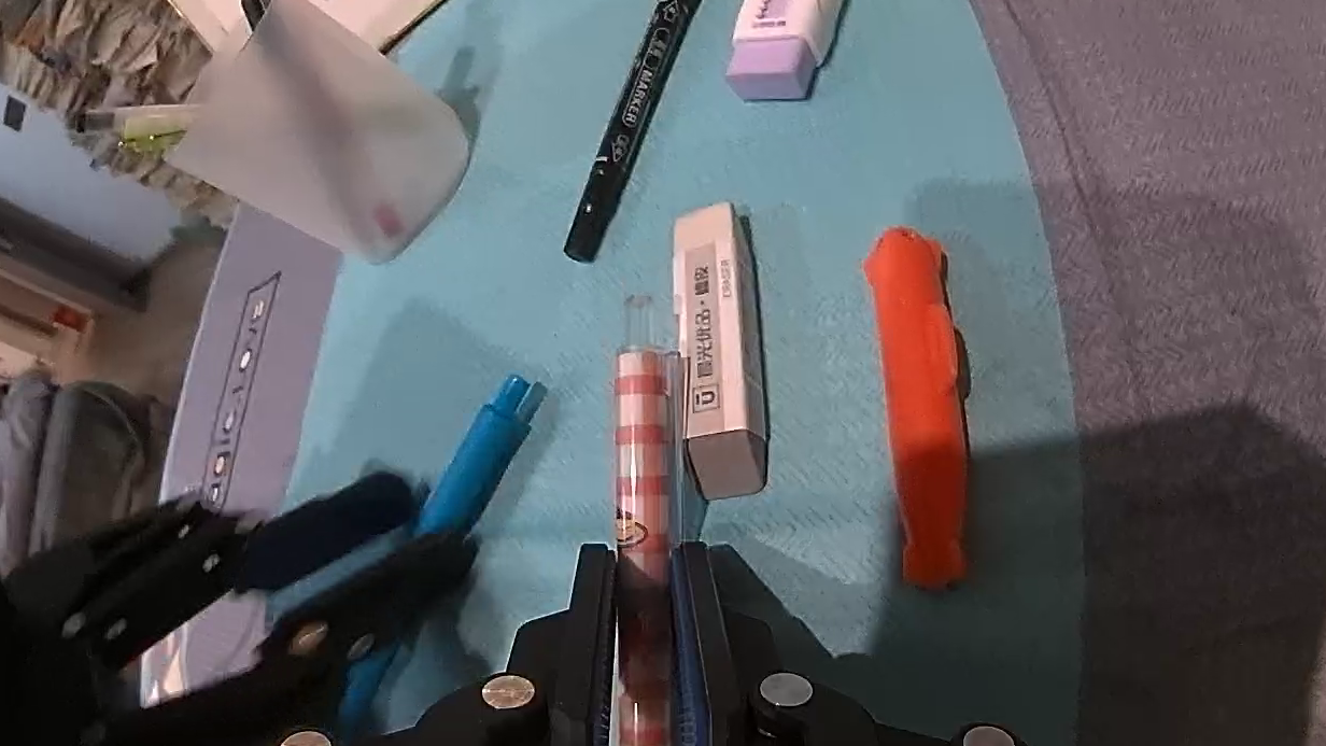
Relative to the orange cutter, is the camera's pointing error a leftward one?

yes

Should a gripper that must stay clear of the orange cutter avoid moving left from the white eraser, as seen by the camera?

no

